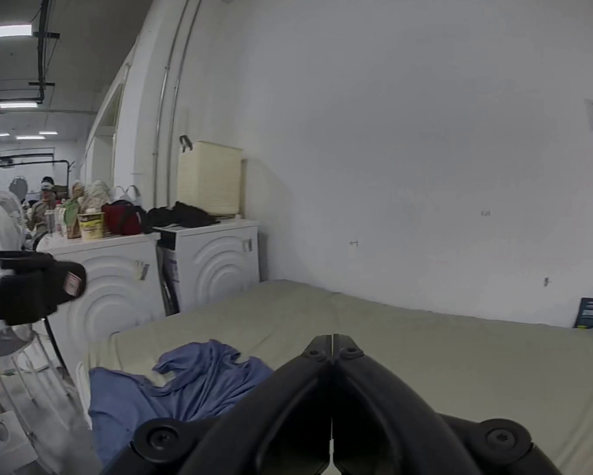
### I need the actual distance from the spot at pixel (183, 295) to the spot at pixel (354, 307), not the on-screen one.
~32.4 inches

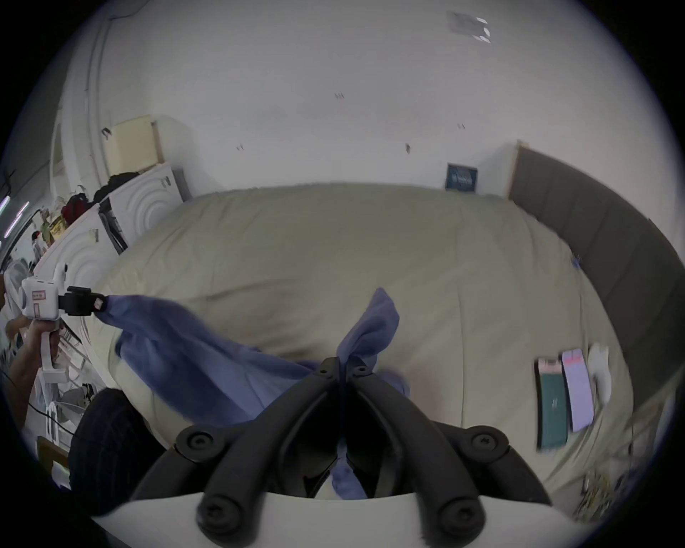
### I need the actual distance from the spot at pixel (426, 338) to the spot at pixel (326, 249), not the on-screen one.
~12.0 inches

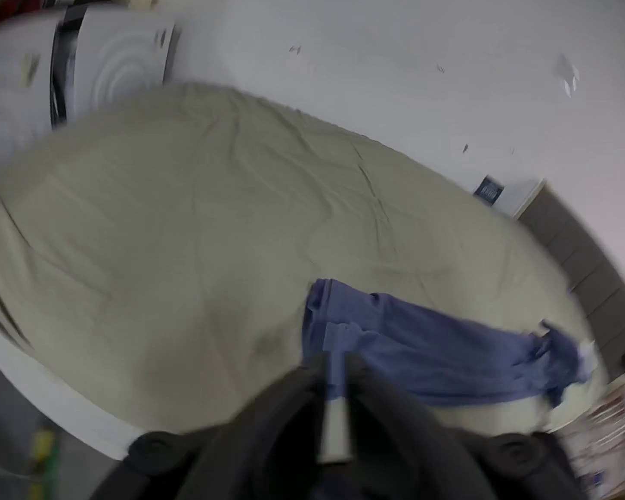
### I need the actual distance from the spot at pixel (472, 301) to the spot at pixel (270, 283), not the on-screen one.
~17.0 inches

